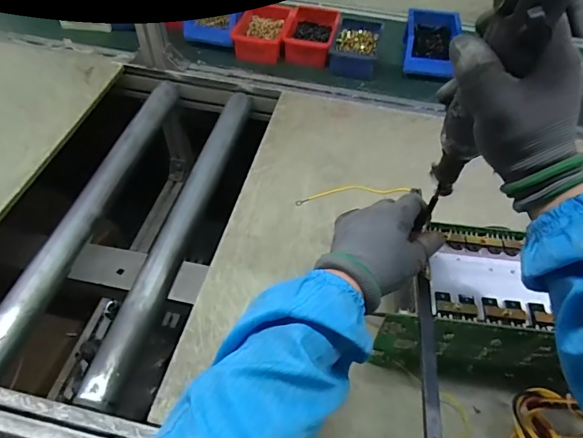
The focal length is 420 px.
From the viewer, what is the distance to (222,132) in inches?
30.08

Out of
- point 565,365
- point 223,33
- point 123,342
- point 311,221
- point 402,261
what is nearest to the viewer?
point 565,365

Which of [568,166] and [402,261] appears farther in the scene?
[402,261]

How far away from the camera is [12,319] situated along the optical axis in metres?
0.536

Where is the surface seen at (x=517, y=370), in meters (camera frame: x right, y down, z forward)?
(0.252, 0.170, 0.465)

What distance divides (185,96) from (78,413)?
24.34 inches

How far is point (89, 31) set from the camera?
2.984 ft

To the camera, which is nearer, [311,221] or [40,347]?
[311,221]

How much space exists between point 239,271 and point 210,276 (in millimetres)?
38

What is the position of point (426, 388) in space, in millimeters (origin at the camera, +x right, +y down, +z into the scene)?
(114, 143, 354)

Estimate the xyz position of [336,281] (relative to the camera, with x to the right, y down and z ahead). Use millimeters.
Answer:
(36, 50, 341)

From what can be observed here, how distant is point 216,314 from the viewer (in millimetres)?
528

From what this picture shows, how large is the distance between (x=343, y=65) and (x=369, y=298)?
0.611 metres

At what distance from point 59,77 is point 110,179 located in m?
0.273

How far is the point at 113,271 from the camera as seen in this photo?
81.2cm

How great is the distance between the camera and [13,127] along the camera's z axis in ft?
2.384

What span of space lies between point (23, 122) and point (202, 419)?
0.675m

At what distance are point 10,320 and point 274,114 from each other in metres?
0.506

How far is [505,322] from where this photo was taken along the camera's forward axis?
0.395m

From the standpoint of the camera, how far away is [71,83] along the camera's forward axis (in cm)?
79.5

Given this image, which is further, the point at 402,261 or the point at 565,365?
the point at 402,261

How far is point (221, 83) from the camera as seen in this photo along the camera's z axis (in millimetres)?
851

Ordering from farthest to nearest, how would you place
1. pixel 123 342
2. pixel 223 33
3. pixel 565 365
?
pixel 223 33, pixel 123 342, pixel 565 365
